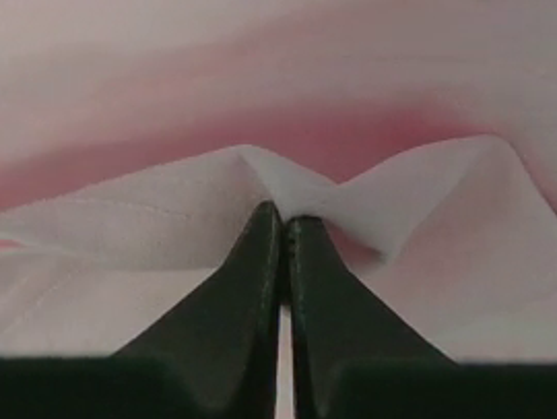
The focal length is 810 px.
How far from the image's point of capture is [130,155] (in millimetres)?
221

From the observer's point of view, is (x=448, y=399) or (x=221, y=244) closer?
(x=448, y=399)

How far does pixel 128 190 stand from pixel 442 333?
3.11 inches

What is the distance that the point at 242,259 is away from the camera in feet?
0.374

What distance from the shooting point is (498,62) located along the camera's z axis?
18.2 centimetres

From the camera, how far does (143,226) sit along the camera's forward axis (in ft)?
0.622

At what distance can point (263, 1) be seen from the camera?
0.632 ft

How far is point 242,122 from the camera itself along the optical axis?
0.208 metres

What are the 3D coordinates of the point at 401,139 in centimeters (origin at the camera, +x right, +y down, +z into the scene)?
(3.0, -1.7, 19.5)

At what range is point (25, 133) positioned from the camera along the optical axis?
0.226 meters

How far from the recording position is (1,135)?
228 mm

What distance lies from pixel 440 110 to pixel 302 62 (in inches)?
1.40

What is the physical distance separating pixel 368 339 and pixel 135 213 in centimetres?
11.2

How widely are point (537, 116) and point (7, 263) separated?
0.135 m

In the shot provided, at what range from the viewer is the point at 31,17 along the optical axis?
0.211 meters

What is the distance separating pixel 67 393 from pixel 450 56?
164 millimetres

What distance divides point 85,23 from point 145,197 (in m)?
0.054

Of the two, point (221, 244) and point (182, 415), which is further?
point (221, 244)

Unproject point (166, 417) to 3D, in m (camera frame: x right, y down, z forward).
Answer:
(-0.005, 0.010, 0.041)

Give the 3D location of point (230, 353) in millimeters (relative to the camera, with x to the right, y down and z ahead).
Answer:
(-5, 14, 82)
